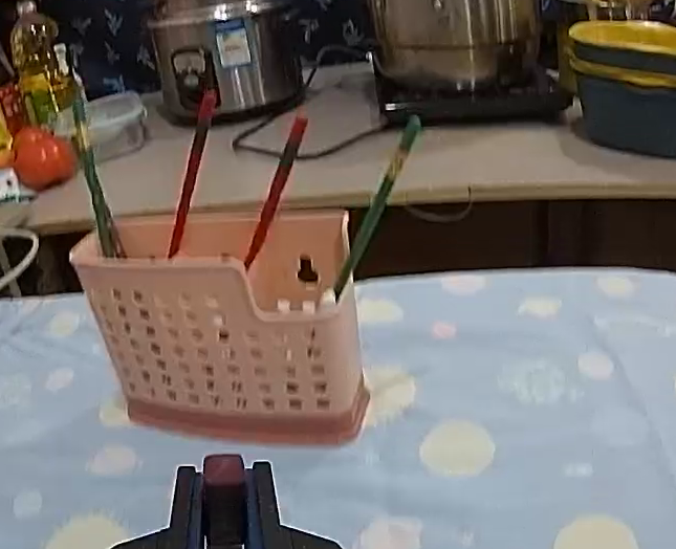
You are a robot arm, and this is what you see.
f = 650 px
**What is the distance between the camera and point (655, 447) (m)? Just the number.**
0.396

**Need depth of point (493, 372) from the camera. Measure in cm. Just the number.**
48.7

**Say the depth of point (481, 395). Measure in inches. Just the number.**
18.4

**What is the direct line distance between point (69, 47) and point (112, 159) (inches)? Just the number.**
20.8

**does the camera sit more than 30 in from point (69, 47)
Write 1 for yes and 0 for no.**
1

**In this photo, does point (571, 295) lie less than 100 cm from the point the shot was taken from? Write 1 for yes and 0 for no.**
1

